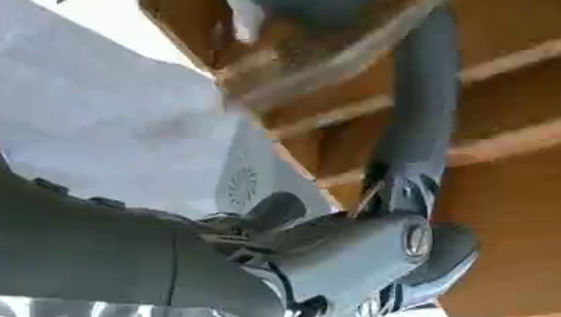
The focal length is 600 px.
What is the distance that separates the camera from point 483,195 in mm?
237

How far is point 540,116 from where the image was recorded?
0.501ft

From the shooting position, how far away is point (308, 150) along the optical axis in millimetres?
199

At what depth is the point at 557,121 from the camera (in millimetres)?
149

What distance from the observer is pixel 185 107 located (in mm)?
2302

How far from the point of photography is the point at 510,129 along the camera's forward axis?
0.157 m
